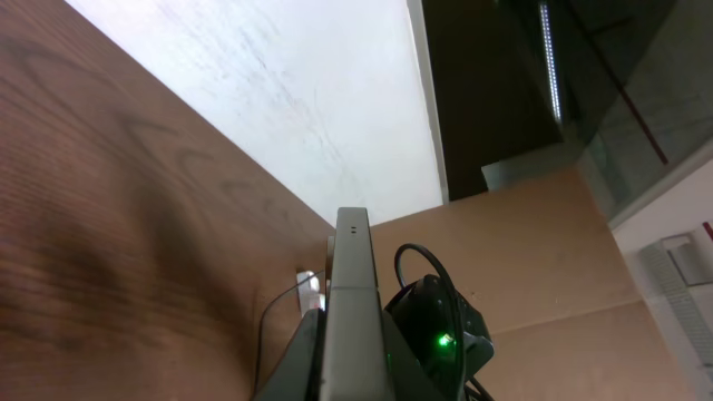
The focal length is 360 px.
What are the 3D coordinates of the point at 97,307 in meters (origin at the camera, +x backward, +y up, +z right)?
(-0.322, -0.096, -0.236)

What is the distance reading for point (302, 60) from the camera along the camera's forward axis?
529mm

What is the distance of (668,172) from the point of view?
62.75 inches

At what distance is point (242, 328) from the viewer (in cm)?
53.1

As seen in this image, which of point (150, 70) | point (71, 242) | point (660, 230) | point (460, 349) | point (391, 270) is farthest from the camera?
point (660, 230)

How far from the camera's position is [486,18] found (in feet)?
2.014

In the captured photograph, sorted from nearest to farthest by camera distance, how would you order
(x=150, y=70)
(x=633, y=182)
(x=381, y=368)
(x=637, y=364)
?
(x=381, y=368)
(x=150, y=70)
(x=637, y=364)
(x=633, y=182)

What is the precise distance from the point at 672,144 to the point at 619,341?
3.806ft

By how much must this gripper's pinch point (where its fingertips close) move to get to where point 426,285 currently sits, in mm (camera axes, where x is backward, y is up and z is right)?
(-170, -28, 50)

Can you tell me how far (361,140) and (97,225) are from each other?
0.502 m

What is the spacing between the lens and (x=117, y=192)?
1.244ft

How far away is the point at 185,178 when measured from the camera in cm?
50.0

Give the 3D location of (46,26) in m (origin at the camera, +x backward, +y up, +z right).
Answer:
(-0.353, 0.172, -0.309)

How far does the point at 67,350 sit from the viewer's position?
0.946ft

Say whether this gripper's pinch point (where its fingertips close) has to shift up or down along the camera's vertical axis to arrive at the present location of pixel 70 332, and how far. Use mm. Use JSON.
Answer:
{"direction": "down", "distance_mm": 74}

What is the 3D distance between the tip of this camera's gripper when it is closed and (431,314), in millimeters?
160

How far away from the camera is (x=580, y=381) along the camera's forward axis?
0.878 metres

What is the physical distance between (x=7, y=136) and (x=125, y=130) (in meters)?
0.130

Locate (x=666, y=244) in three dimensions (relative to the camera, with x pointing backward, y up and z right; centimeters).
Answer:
(-260.8, -31.8, 223.8)

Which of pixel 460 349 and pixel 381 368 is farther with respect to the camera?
pixel 460 349

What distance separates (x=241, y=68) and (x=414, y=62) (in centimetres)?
26.7

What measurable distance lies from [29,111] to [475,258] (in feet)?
3.318

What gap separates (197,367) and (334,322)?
42.1 centimetres

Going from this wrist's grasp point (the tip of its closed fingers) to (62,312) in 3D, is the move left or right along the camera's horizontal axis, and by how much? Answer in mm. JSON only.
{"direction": "left", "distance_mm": 242}

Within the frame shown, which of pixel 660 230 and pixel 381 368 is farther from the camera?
pixel 660 230

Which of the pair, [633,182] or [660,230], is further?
[660,230]

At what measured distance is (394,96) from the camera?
646mm
